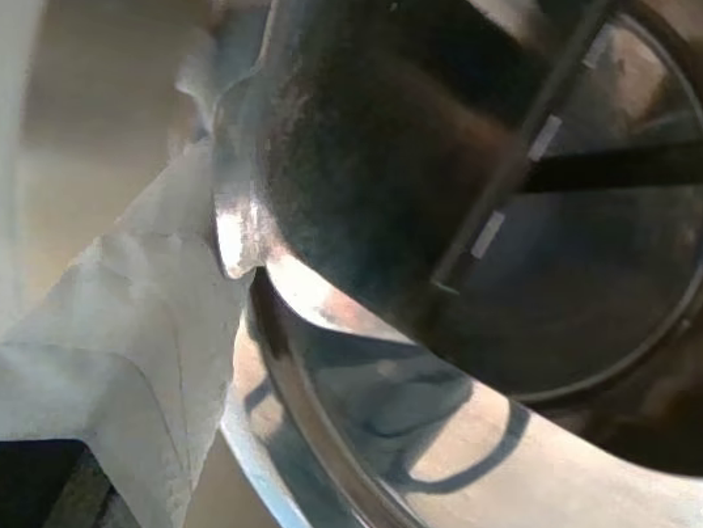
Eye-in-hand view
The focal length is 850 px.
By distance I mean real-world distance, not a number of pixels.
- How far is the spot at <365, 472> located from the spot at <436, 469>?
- 16 mm
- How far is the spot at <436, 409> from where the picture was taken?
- Somewhere near 200 mm.
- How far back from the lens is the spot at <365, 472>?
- About 199 mm from the camera.
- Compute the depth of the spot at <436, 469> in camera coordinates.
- Roughly 200 mm.
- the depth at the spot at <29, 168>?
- Roughly 197 mm.
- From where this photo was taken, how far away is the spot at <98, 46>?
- 195 mm.
